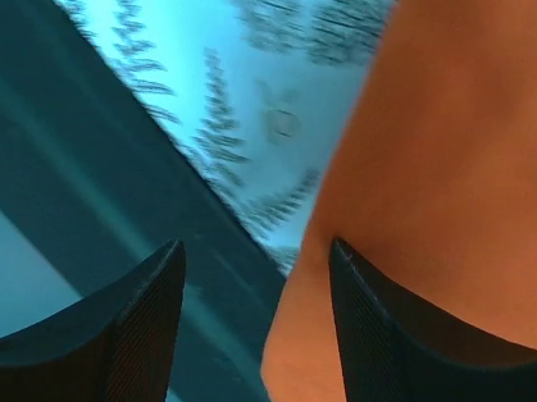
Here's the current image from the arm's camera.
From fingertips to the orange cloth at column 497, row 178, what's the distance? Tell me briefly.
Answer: About 6.8cm from the orange cloth.
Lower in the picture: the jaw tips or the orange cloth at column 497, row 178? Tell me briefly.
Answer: In the picture, the jaw tips appear lower than the orange cloth at column 497, row 178.
